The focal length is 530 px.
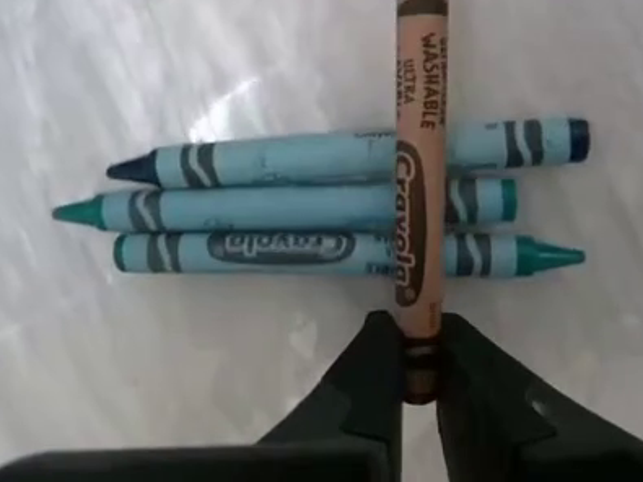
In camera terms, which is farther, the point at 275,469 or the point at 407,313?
the point at 407,313

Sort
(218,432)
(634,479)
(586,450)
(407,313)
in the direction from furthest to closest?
(218,432) > (407,313) > (586,450) > (634,479)

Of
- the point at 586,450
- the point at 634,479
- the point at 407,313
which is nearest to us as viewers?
the point at 634,479

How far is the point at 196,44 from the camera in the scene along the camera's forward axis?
10.9cm

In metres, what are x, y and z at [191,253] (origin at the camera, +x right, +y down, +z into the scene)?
(-0.025, 0.002, 0.105)

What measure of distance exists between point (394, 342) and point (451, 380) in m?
0.012

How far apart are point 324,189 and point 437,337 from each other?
0.034 meters

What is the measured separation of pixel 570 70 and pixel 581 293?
0.143 feet

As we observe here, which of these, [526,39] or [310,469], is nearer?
[310,469]

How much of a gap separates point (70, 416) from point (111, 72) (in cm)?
7.9

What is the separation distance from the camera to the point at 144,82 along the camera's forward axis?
11.2cm

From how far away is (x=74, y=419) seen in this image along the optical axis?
0.419 ft

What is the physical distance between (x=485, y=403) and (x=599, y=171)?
0.056 metres

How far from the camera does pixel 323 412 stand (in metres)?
0.066

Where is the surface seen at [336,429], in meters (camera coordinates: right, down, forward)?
(0.002, 0.022, 0.062)

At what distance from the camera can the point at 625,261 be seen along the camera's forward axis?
0.099 m

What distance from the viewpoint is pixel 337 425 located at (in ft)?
0.206

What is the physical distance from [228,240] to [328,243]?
1.9 centimetres

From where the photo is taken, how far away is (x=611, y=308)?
0.101m

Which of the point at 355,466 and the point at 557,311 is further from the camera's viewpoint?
the point at 557,311

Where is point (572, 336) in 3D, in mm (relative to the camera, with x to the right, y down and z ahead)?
(51, 20, 104)

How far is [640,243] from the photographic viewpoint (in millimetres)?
98

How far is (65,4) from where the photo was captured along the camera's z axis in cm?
11.2
